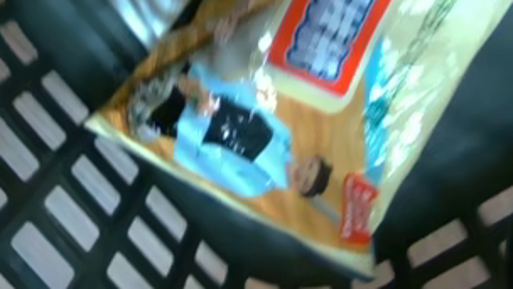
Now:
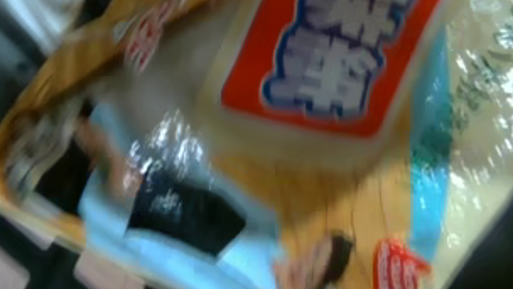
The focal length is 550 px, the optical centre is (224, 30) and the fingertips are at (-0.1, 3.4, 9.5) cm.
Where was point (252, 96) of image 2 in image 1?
[280, 57]
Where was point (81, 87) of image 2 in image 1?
[181, 57]
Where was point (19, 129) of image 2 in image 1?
[136, 86]
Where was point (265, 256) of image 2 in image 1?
[282, 159]
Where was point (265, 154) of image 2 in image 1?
[286, 95]
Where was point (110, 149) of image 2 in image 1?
[201, 87]
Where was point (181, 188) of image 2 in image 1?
[240, 110]
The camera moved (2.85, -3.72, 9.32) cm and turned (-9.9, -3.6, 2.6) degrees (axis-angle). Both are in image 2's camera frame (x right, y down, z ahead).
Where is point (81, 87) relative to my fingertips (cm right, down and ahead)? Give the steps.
Match in image 1: (181, 57)
Lens distortion: small
Without the rotation = (181, 57) rotated by (9.9, 3.6, -2.6) degrees = (215, -37)
Disparity in x = 215 - 81 = 134 px
Pixels from centre = 215 - 224 = -9 px
Depth = (focal length * move right - pixels from centre * move ahead) / disparity = (550 * 2.85 - (-9) * 9.32) / 134 = (1567.5 - (-83.88)) / 134 = 1651.38 / 134 = 12.3 cm
Right of the camera = (x - centre x) * depth / focal length = (81 - 224) * 12.3 / 550 = -3.2 cm
Down from the camera = (y - centre y) * depth / focal length = (87 - 30) * 12.3 / 550 = 1.3 cm
From the fingertips = (right, down, depth) - fingertips = (-3.2, 1.3, 12.3) - (-0.1, 3.4, 9.5) = (-3.1, -2.1, 2.8) cm
Would the fingertips close on that exact spot? no
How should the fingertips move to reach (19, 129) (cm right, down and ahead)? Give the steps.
Match in image 1: (136, 86)
Lens distortion: small
Without the rotation = (136, 86) rotated by (9.9, 3.6, -2.6) degrees = (172, -6)
Disparity in x = 172 - 19 = 153 px
Pixels from centre = 172 - 224 = -52 px
Depth = (focal length * move right - pixels from centre * move ahead) / disparity = (550 * 2.85 - (-52) * 9.32) / 153 = (1567.5 - (-484.64)) / 153 = 2052.14 / 153 = 13.4 cm
Right of the camera = (x - centre x) * depth / focal length = (19 - 224) * 13.4 / 550 = -5.0 cm
Down from the camera = (y - centre y) * depth / focal length = (129 - 30) * 13.4 / 550 = 2.4 cm
From the fingertips = (right, down, depth) - fingertips = (-5.0, 2.4, 13.4) - (-0.1, 3.4, 9.5) = (-4.9, -1.0, 3.9) cm
Would the fingertips close on that exact spot? no
